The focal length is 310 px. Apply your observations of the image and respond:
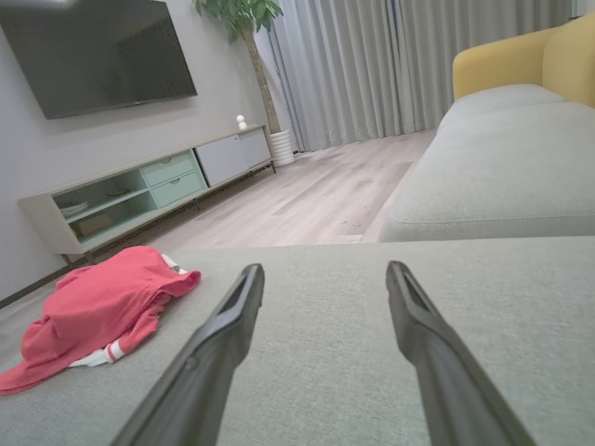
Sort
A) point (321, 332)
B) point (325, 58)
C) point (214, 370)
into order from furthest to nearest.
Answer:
point (325, 58) > point (321, 332) > point (214, 370)

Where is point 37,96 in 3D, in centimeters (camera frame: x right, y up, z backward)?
(-142.5, 69.1, -178.7)

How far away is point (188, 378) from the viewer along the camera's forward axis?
0.065 meters

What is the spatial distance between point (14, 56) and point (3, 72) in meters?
0.106

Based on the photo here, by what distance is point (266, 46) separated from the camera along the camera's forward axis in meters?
3.663

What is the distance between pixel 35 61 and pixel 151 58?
0.776 meters

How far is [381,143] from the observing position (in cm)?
322.5

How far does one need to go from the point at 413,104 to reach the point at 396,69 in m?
0.396

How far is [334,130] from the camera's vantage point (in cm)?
381.6

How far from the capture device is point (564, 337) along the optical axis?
0.631ft

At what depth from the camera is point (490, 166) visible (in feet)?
2.027

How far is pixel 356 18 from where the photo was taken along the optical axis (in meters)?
3.245

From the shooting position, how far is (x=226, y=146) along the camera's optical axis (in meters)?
2.659

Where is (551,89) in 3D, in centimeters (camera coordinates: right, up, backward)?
(148.5, 78.9, -170.7)

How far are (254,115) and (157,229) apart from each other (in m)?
1.705

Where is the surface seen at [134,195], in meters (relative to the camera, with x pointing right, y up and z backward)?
(-1.047, 0.173, -2.062)

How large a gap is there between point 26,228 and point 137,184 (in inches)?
25.03

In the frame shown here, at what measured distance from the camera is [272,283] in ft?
1.268

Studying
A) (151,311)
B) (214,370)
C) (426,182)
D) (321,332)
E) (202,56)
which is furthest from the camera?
(202,56)

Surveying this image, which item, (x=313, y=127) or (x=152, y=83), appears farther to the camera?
(x=313, y=127)

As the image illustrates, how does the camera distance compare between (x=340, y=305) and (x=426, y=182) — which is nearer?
(x=340, y=305)

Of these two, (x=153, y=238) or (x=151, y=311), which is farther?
(x=153, y=238)

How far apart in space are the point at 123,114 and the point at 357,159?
6.106 ft
